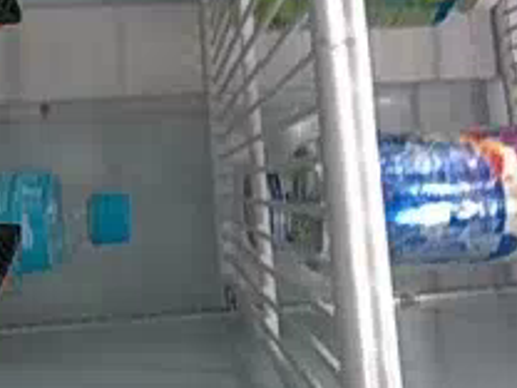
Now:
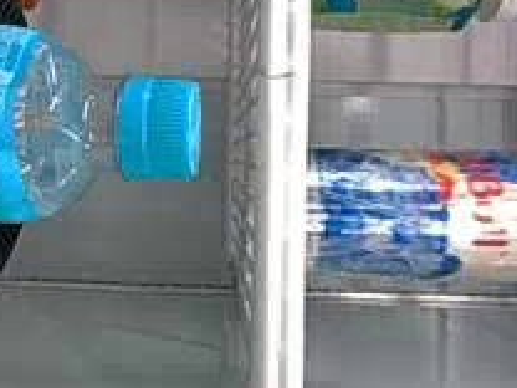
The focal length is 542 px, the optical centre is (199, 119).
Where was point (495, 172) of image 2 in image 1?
out of view
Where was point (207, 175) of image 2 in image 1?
[191, 194]
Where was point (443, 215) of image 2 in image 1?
[497, 191]
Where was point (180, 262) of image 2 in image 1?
[170, 290]
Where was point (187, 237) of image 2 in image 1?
[176, 262]
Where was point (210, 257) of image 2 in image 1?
[201, 281]
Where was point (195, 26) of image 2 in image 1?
[165, 41]
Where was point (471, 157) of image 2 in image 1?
[511, 131]
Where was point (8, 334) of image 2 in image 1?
out of view
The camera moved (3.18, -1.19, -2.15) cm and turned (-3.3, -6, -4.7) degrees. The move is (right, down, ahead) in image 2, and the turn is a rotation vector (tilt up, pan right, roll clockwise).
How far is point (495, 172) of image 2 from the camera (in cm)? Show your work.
Match in image 1: out of view, so can't triangulate
Depth by eye: about 20.6 cm
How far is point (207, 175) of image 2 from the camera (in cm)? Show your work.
Match in image 1: (191, 194)
Lens distortion: small
Without the rotation = (191, 194) rotated by (3.3, 6, 4.7) degrees = (243, 164)
Shift in x = 243 - 207 = 36 px
Pixels from centre = 243 - 199 = 44 px
Depth = (focal length * move right - pixels from centre * move ahead) / shift = (542 * 3.18 - 44 * (-2.15)) / 36 = (1723.56 - (-94.6)) / 36 = 1818.16 / 36 = 50.5 cm
